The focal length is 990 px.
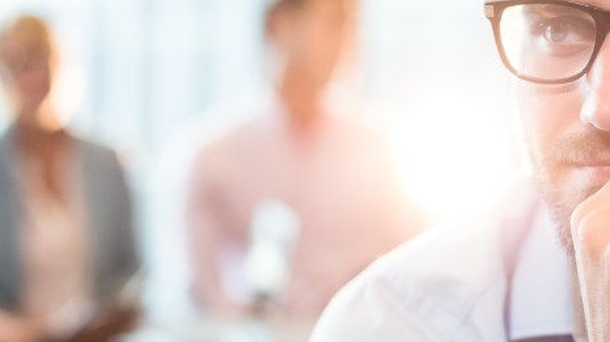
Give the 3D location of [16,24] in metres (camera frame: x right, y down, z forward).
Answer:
(-0.66, -0.34, 2.36)

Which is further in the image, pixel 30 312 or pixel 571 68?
pixel 30 312

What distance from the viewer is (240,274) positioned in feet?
7.45

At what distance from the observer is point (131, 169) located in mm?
2593

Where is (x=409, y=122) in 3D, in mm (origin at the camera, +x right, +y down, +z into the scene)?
(368, -171, 3488)

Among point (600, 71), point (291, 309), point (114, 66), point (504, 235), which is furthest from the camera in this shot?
point (114, 66)

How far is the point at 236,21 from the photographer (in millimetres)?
3502

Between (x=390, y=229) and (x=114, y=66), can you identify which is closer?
(x=390, y=229)

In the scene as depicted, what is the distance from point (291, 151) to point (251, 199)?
0.14 meters

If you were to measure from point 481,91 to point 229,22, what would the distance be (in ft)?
3.01

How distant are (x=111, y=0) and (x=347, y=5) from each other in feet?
4.40

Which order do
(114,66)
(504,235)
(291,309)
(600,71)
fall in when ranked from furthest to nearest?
(114,66) > (291,309) > (504,235) > (600,71)

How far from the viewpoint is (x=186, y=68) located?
3502 millimetres

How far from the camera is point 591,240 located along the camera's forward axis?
21.2 inches

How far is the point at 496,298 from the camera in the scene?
0.68m

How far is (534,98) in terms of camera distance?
2.05 feet

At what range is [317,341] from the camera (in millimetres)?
723

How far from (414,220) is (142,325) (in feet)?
2.22

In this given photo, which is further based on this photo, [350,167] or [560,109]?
[350,167]

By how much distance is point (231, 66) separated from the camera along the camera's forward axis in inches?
139

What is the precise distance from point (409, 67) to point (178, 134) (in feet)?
2.81

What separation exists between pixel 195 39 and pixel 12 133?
1.20 meters

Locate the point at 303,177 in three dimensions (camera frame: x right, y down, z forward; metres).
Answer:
(0.00, 0.01, 2.29)
